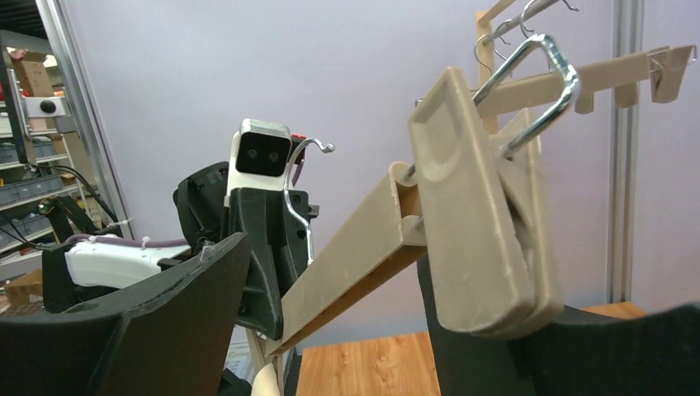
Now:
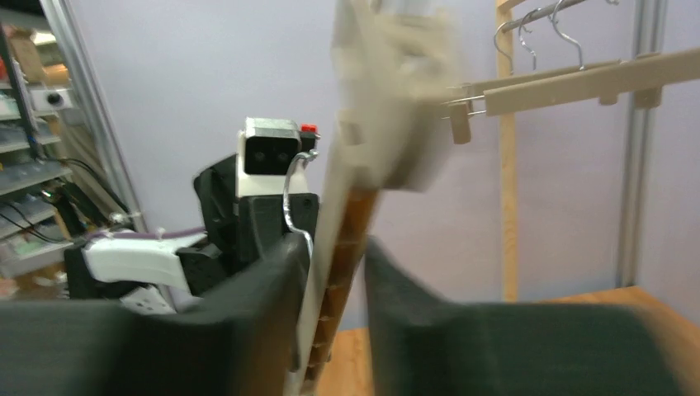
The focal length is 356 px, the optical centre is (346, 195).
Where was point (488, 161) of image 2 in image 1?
hidden
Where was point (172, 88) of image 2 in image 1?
[164, 98]
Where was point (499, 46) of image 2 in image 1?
[480, 58]
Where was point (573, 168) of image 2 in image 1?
[560, 181]
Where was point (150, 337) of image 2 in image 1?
on the gripper
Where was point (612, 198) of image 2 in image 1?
[600, 211]
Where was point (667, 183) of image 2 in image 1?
[653, 195]
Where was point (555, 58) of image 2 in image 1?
[538, 72]
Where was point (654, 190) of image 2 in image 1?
[641, 203]
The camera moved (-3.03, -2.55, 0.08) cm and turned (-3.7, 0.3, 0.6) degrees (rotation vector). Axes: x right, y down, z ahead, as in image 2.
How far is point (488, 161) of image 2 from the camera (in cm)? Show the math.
In image 1: hidden, so can't triangulate
Estimated depth ~ 71.0 cm
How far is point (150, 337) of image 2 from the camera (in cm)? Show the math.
In image 1: it moves with the camera, so can't triangulate
Estimated depth ~ 4.4 cm
